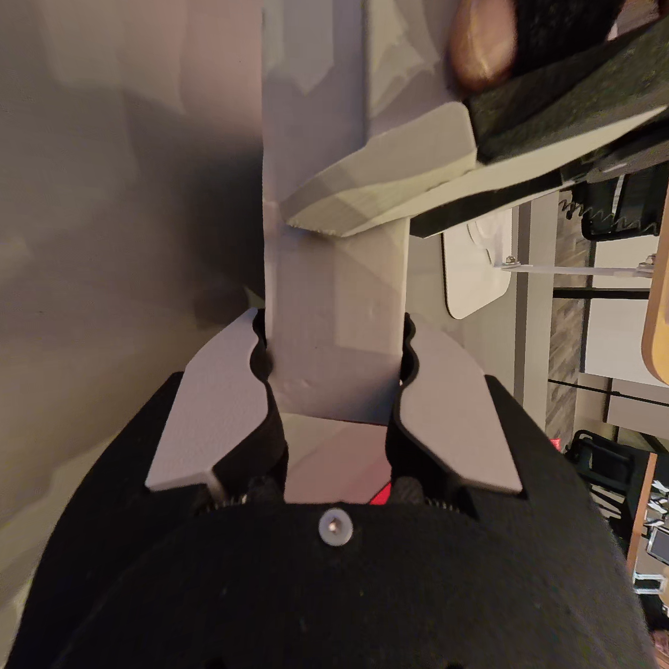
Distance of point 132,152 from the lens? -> The depth is 12.6 centimetres.
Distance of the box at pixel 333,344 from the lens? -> The depth is 10.2 centimetres.
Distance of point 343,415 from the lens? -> The depth is 10.6 centimetres.
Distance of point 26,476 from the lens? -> The depth is 11.8 centimetres.
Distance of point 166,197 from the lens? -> The depth is 13.7 centimetres.
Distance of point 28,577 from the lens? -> The depth is 12.2 centimetres.
